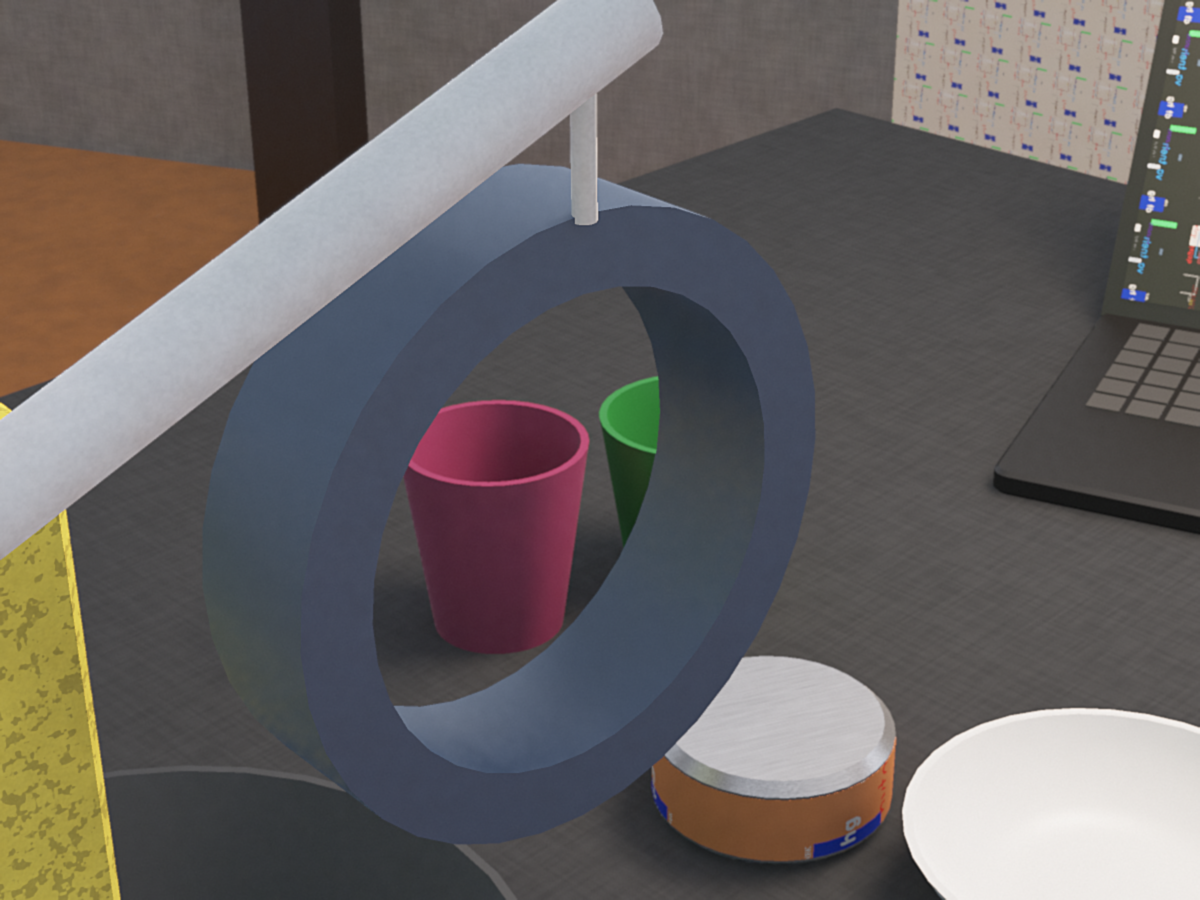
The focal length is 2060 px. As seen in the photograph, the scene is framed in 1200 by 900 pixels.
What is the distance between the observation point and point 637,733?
1.065ft

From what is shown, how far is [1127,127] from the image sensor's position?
7.782ft

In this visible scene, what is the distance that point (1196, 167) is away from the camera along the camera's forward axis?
1.078m

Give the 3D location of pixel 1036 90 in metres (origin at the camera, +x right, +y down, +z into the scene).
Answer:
(0.519, -0.427, 2.443)

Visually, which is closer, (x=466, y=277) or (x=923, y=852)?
(x=466, y=277)

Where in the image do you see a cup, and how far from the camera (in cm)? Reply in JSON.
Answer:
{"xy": [497, 527], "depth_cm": 78.5}

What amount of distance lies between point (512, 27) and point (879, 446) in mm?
3027

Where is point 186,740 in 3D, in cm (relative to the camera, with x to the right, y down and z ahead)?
(-15.5, 10.9, 76.9)

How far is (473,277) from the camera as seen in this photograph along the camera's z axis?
0.269 metres

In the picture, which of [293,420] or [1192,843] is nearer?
[293,420]

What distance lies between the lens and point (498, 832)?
310mm

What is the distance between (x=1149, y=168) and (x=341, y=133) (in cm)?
246.5

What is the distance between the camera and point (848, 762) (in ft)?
2.275

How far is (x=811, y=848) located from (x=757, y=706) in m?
0.056

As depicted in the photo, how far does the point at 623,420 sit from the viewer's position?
2.834 ft

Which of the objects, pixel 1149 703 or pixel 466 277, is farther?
pixel 1149 703

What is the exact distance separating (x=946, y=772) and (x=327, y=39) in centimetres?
280.7

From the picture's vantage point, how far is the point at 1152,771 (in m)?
0.718
